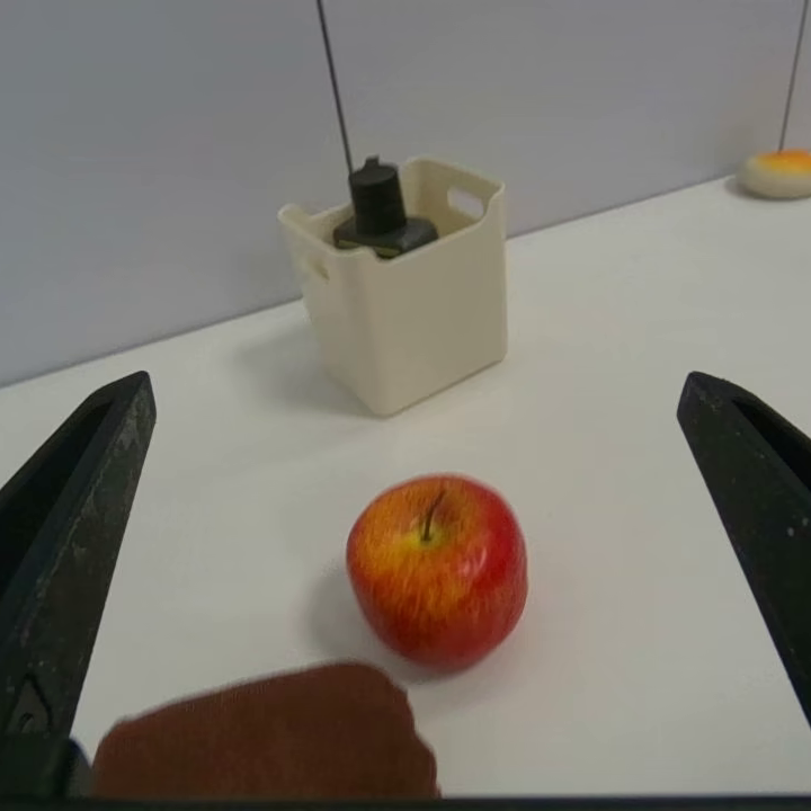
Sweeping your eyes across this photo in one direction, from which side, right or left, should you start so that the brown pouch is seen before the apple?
left
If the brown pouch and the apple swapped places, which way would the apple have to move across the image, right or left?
left
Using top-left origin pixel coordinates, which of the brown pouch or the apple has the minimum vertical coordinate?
the apple
